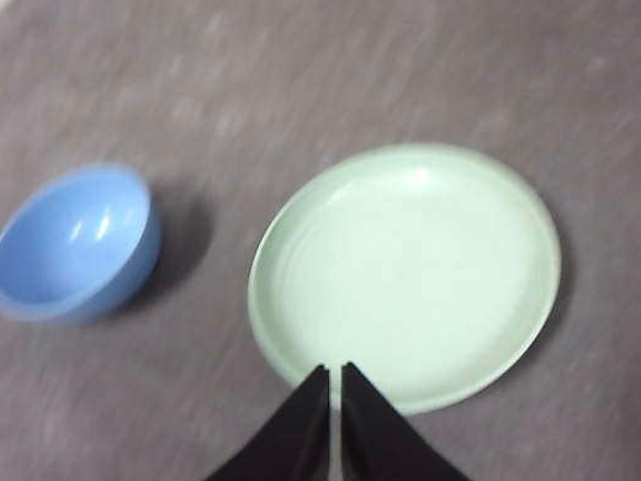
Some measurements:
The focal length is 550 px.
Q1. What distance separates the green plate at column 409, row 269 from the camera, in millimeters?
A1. 379

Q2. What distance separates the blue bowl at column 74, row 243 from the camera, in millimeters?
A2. 480

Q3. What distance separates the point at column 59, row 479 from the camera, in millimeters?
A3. 375

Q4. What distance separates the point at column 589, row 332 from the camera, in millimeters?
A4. 323

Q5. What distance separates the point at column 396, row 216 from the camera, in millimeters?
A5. 406

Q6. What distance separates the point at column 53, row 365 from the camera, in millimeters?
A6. 432

